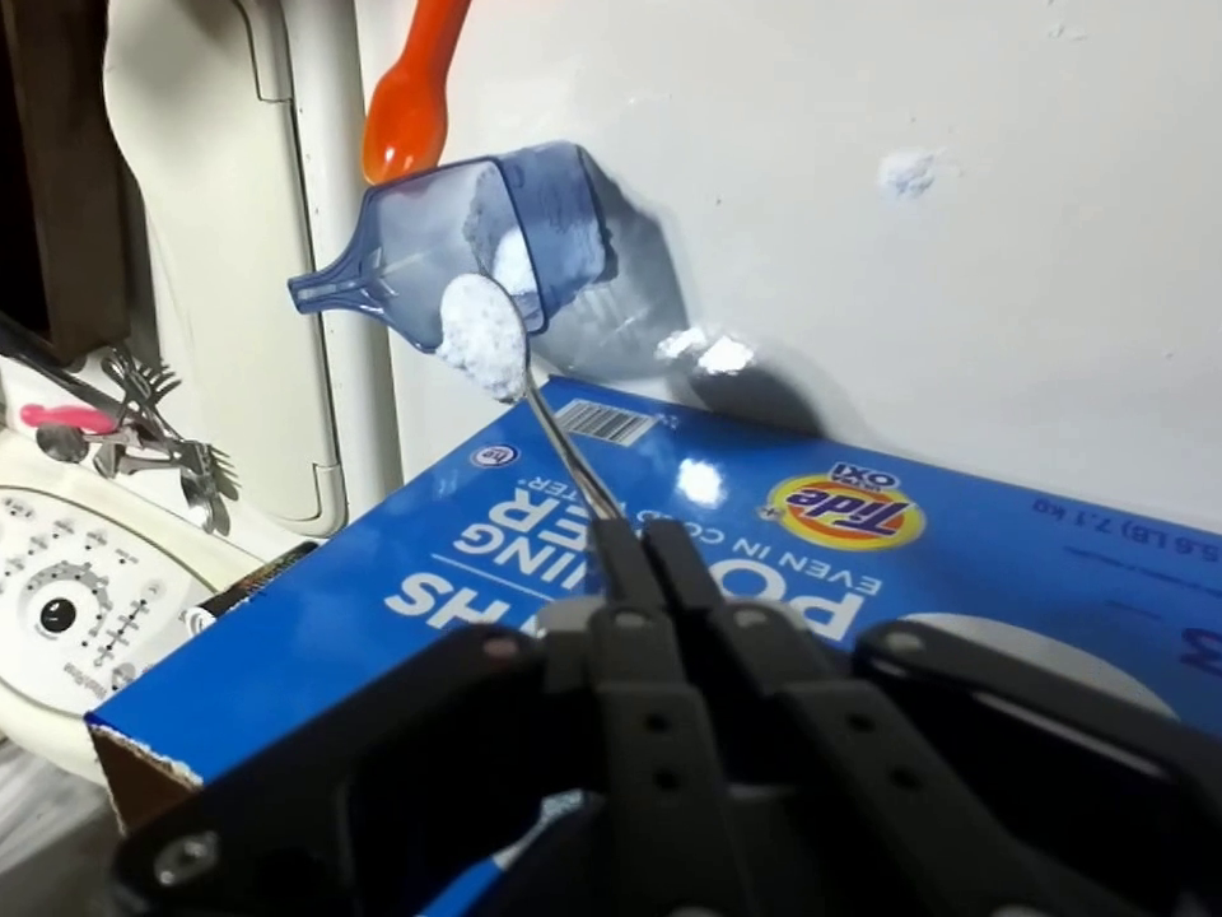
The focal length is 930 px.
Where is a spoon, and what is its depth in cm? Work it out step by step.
Position in the image: (402, 144)
Opposite edges: (377, 84), (445, 96)
Size in the image = √((445 - 377)² + (96 - 84)²) = 69 px
Actual size ≈ 3.1 cm
Depth = focal length × actual size / size in the image = 930 × 3.1 / 69 = 41.8 cm
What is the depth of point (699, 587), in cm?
14.0
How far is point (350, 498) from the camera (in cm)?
55.3
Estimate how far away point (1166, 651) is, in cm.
24.3
